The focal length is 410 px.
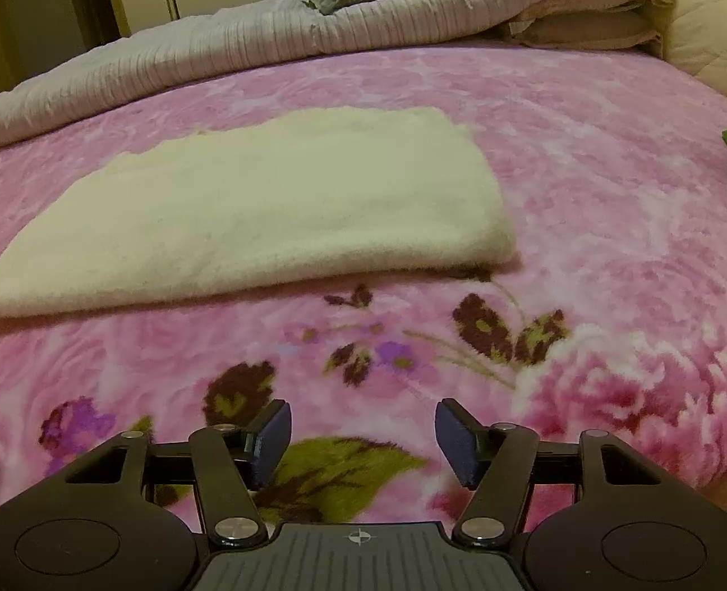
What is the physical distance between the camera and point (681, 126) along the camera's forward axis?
0.42 m

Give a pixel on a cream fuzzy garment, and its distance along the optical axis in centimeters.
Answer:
(260, 211), 28.8 centimeters

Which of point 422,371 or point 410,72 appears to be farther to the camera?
point 410,72

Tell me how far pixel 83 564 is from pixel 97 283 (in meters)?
0.27

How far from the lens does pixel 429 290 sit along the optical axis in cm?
25.0

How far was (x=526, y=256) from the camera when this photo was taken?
0.27 metres

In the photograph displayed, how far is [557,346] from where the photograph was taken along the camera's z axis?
0.687ft

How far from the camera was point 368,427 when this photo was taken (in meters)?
0.19

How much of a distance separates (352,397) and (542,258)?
0.16 m

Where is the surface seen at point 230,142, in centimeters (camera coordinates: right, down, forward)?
(-14.4, -16.8, 42.0)

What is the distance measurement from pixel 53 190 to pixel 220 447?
625 millimetres

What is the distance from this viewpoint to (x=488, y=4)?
569mm

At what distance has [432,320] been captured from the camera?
233mm

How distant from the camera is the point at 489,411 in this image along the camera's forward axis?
0.617 ft

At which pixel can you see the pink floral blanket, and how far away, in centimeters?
(612, 188), 32.0 centimeters

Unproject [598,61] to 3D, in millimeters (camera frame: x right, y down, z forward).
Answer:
(438, -438, 600)

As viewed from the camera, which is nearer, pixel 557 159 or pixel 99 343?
pixel 99 343

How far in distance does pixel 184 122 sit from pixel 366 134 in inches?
13.50

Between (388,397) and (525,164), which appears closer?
(388,397)
